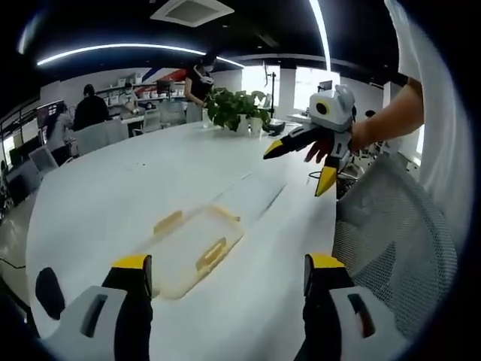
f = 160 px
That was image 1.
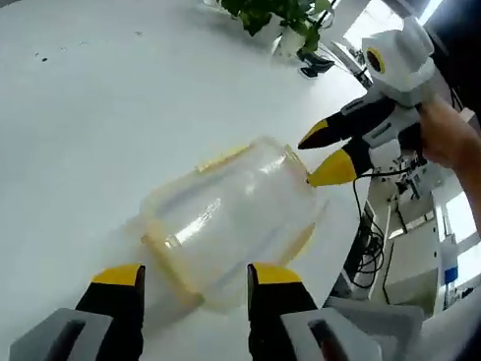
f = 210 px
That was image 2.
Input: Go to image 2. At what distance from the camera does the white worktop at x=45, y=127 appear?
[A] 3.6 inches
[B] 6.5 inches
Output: B
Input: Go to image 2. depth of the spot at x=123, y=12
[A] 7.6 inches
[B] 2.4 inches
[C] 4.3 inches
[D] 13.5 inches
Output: D
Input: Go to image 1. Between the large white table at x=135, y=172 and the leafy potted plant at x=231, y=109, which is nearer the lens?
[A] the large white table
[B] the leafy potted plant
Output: A
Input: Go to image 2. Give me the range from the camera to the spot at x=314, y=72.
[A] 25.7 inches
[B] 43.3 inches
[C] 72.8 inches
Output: A
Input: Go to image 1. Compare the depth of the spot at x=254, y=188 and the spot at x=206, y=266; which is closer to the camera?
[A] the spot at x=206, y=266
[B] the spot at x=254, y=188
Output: A
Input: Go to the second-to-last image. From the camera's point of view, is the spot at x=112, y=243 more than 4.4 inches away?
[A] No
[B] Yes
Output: B
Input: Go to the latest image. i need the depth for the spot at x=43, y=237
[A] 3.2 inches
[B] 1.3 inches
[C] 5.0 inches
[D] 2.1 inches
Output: C
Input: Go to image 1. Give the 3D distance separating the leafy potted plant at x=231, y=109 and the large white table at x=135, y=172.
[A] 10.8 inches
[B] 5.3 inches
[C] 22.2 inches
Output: C
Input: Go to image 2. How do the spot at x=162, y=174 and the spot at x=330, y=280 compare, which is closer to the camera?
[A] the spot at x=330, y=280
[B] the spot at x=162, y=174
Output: B
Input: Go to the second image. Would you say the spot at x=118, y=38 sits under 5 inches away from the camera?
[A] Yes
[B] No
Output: B
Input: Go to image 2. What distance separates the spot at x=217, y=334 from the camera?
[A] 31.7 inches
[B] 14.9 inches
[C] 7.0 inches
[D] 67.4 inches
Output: C
